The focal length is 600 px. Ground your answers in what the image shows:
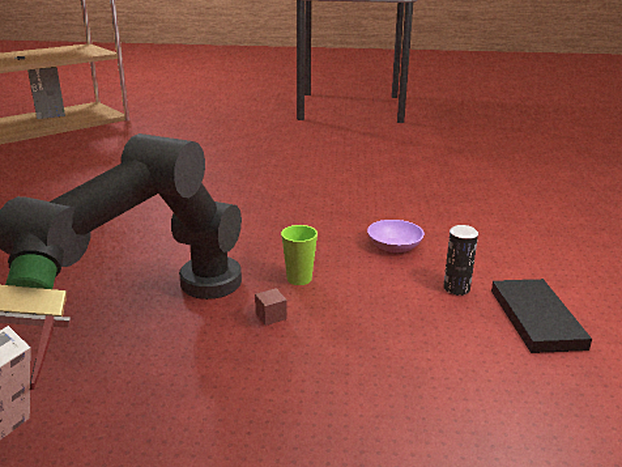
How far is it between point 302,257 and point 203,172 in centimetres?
27.9

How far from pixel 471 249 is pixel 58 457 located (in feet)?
2.51

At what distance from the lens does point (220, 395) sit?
3.047 ft

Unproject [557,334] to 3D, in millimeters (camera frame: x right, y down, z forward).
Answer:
(424, 173, 1029)

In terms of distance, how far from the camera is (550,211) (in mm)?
1541

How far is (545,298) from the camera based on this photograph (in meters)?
1.13

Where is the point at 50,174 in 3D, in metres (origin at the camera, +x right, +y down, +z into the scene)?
(-0.757, -0.171, 1.739)

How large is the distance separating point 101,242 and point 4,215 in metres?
0.47

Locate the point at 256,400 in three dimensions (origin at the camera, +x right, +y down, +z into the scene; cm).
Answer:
(-8.2, 25.4, 91.9)

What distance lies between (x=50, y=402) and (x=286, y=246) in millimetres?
488

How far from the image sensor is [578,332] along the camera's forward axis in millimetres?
1033

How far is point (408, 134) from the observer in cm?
211.6

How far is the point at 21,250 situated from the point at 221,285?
1.287 ft

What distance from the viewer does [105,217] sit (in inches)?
36.77

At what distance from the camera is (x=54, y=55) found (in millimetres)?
2078

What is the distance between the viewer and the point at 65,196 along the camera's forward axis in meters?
0.92

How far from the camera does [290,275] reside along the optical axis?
1.21m
